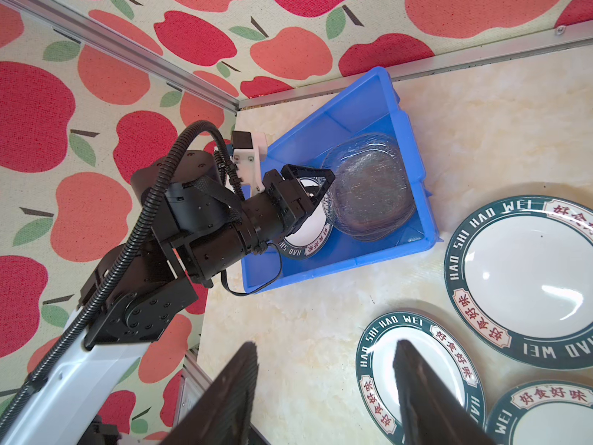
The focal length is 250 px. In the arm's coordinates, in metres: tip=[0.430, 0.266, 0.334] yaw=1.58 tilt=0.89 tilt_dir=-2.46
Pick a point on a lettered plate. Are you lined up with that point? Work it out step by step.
Lettered plate: at (547, 413)
Going straight down, the gripper lands at: (461, 287)
Offset right in the image ≈ 0.072 m
Offset up in the image ≈ -0.126 m
Image right, in the arm's axes = (cos(yaw), sin(yaw)) = (cos(1.58), sin(1.58)) = (-0.009, 1.000)
Image up, in the arm's axes = (-sin(yaw), cos(yaw)) = (-1.000, -0.009)
Move = offset right · image right + offset up · image up = 0.072 · (-0.009, 1.000) + (-0.126) · (-1.000, -0.009) = (0.125, 0.073) m
Target = tip + move = (0.430, 0.266) + (0.125, 0.073) = (0.555, 0.339) m
Distance to move = √(0.125² + 0.073²) = 0.145 m
Lined up (within 0.02 m)? 0.145 ≥ 0.02, so no
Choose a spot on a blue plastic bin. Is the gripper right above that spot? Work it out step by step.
Blue plastic bin: at (364, 110)
Going straight down, the gripper lands at: (461, 287)
Offset right in the image ≈ -0.111 m
Offset up in the image ≈ 0.262 m
Image right, in the arm's axes = (cos(yaw), sin(yaw)) = (cos(1.58), sin(1.58)) = (-0.009, 1.000)
Image up, in the arm's axes = (-sin(yaw), cos(yaw)) = (-1.000, -0.009)
Move = offset right · image right + offset up · image up = -0.111 · (-0.009, 1.000) + 0.262 · (-1.000, -0.009) = (-0.261, -0.113) m
Target = tip + move = (0.430, 0.266) + (-0.261, -0.113) = (0.169, 0.153) m
Distance to move = √((-0.261)² + (-0.113)²) = 0.284 m
Lined up (within 0.02 m)? 0.284 ≥ 0.02, so no
